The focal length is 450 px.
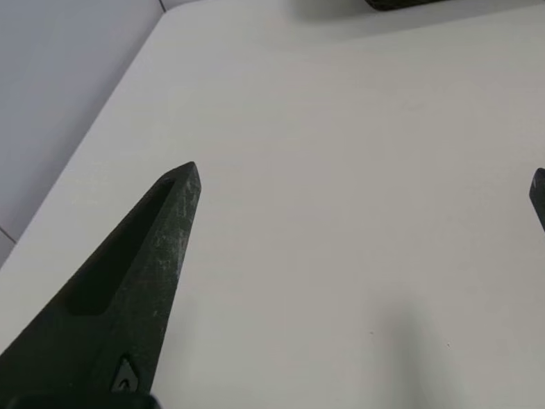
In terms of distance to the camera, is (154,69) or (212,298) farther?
(154,69)

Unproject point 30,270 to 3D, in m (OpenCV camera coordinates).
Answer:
(-0.146, 0.040, 0.295)

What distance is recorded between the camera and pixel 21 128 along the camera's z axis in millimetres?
357

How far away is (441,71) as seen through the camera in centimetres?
32.9

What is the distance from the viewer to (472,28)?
364mm

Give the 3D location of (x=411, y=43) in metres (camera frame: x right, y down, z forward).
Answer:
(0.121, -0.141, 0.374)

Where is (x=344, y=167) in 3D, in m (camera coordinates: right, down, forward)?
(0.046, -0.023, 0.281)

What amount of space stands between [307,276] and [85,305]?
156mm

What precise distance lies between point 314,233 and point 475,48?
0.718ft

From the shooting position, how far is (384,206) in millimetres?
247

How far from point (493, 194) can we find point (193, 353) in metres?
0.173

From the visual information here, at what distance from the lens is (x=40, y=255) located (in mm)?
304

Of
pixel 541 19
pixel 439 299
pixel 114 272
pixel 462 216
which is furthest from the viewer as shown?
pixel 541 19

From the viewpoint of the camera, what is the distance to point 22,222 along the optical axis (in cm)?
34.6

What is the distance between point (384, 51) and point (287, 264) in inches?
9.21

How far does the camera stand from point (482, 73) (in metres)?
0.313

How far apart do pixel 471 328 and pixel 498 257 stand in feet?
0.134

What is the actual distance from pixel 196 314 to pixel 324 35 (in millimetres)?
310

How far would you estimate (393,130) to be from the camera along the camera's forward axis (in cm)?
29.3

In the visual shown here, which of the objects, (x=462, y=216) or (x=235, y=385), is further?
(x=462, y=216)

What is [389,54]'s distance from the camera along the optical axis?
1.216 feet

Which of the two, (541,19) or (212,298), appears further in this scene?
(541,19)

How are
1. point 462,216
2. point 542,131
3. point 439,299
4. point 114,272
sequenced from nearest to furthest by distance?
point 114,272
point 439,299
point 462,216
point 542,131
